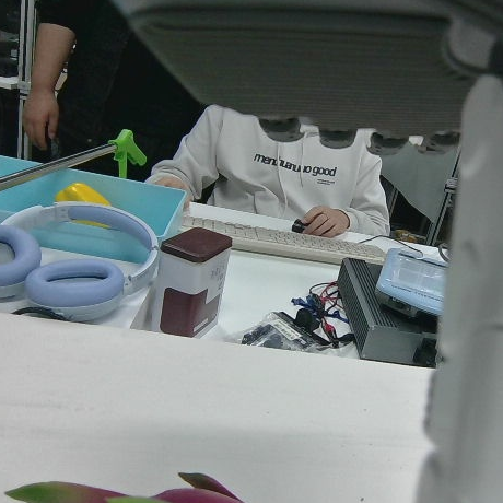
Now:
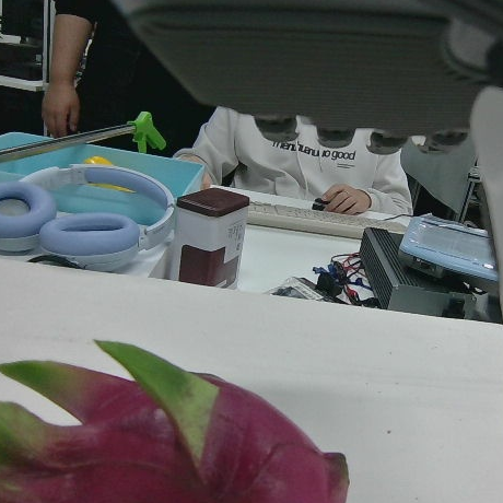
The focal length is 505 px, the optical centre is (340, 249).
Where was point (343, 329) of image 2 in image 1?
[321, 384]
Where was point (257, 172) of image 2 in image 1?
[237, 185]
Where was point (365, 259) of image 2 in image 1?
[343, 292]
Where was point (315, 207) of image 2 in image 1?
[294, 228]
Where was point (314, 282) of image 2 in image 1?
[292, 317]
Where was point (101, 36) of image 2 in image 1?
[81, 48]
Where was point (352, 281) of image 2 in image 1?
[330, 314]
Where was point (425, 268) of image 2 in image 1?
[400, 307]
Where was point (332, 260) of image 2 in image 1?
[311, 292]
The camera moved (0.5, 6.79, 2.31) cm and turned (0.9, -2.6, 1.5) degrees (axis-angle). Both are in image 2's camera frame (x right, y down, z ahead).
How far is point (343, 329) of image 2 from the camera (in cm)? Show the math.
In image 1: (321, 384)
Lens distortion: small
With the camera's turn undone = (321, 384) rotated by (-0.9, 2.6, -1.5) degrees = (348, 393)
Shift in y = 393 − 329 = 64 px
Pixels from centre = 393 − 249 = 144 px
Depth = (focal length × move down − pixels from centre × move ahead) ÷ shift = (505 × 6.79 − 144 × 2.31) ÷ 64 = (3428.95 − 332.64) ÷ 64 = 3096.31 ÷ 64 = 48.4 cm
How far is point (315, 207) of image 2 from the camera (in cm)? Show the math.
In image 1: (294, 228)
Lens distortion: small
With the camera's turn undone = (294, 228) rotated by (-0.9, 2.6, -1.5) degrees = (317, 237)
Shift in y = 237 − 207 = 30 px
Pixels from centre = 237 − 249 = -12 px
Depth = (focal length × move down − pixels from centre × move ahead) ÷ shift = (505 × 6.79 − (-12) × 2.31) ÷ 30 = (3428.95 − (-27.72)) ÷ 30 = 3456.67 ÷ 30 = 115.2 cm
